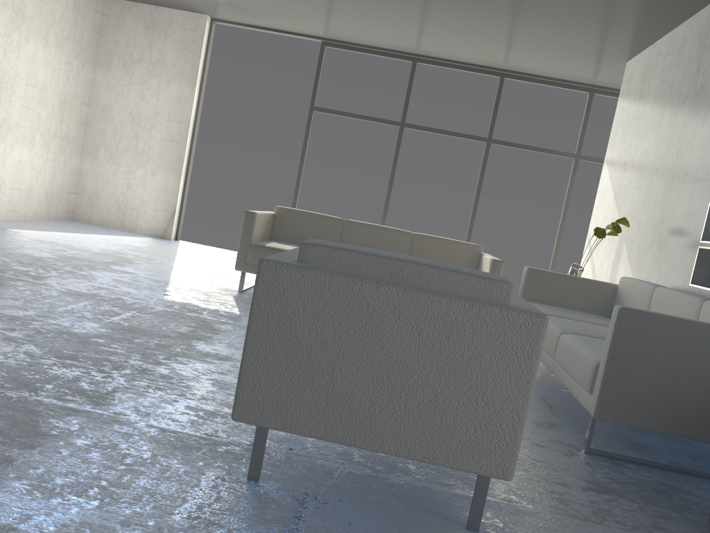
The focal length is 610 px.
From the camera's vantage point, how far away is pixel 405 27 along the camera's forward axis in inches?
228

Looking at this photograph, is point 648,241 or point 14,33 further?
point 14,33

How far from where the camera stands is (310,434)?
5.25ft

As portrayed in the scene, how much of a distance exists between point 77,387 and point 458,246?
338cm

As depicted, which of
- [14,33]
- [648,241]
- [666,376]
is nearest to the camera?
[666,376]

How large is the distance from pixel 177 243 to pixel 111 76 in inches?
78.5

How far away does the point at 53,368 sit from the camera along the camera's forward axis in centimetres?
220

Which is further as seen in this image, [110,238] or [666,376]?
[110,238]

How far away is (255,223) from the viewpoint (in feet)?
14.6

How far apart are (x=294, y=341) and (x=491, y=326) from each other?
502mm

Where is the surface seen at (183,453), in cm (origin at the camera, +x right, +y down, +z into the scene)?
(-48, 52, 172)

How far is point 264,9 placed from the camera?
19.9ft

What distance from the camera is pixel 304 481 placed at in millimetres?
1695

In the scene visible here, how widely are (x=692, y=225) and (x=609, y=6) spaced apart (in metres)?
1.78

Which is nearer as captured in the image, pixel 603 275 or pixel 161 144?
pixel 603 275

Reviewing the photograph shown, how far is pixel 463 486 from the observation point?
1867 mm

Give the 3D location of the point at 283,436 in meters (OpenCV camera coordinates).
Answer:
(-0.23, 0.55, 1.99)

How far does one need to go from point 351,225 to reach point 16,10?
359 centimetres

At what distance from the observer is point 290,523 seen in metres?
1.47

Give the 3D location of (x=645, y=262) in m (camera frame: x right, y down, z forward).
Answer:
(2.00, -0.03, 4.23)

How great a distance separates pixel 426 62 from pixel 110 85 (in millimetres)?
3501

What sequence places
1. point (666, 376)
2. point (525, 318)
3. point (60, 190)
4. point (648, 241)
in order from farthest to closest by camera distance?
point (60, 190)
point (648, 241)
point (666, 376)
point (525, 318)

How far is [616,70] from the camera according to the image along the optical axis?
5846 millimetres
